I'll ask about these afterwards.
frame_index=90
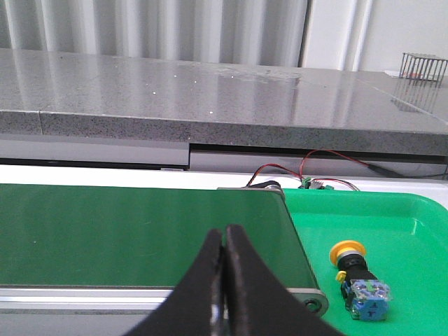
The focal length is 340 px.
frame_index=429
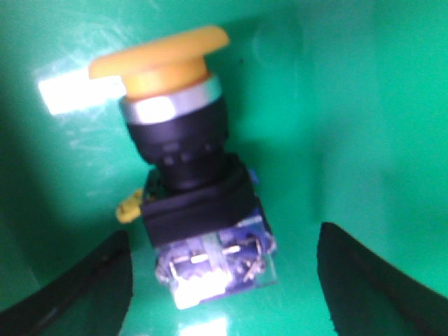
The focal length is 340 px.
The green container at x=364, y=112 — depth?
About 12.9 cm

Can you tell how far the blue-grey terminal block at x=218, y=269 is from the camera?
About 10.6 cm

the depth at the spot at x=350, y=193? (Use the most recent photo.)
About 13.7 cm

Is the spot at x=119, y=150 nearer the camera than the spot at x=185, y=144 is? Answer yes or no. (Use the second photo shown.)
No

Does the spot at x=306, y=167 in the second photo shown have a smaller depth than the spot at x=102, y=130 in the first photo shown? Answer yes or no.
Yes

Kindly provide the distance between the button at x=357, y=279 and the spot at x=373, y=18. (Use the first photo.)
About 83.1 cm

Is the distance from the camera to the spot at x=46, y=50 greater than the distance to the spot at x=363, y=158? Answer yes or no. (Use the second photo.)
No

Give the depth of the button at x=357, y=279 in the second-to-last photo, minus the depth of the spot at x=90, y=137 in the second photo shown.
19.9 cm

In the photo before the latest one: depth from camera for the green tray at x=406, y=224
About 43.8 cm

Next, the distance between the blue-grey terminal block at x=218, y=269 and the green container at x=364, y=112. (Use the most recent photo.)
About 7.8 cm

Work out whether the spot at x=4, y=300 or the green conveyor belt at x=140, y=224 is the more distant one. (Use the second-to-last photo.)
The green conveyor belt at x=140, y=224

